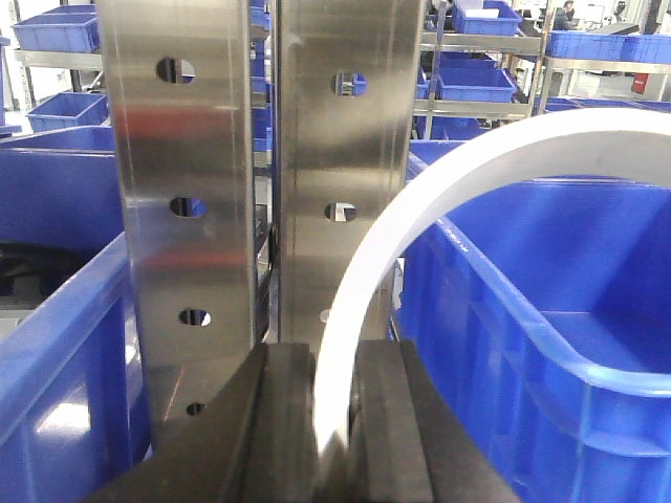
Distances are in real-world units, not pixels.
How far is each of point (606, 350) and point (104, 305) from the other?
524 millimetres

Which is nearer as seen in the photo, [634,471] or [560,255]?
[634,471]

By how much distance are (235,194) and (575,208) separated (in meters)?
0.497

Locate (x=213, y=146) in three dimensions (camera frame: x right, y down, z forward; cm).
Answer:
(-3.8, -2.9, 18.3)

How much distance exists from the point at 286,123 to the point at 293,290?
69 millimetres

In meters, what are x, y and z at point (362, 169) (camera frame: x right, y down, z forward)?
(0.015, -0.022, 0.193)

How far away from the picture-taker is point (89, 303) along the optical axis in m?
0.208

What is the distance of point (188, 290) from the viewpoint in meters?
0.206

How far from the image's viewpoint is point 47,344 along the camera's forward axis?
0.180 meters

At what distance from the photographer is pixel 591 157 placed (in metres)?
0.125

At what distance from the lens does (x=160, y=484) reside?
67mm

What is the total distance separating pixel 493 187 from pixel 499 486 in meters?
0.076

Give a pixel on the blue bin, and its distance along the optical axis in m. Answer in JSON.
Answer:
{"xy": [545, 348], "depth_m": 0.208}

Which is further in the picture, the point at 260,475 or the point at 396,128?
the point at 396,128

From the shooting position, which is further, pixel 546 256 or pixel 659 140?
pixel 546 256

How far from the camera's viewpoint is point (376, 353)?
0.331ft

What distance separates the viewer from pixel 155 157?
184 millimetres

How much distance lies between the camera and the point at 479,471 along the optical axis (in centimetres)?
7.1
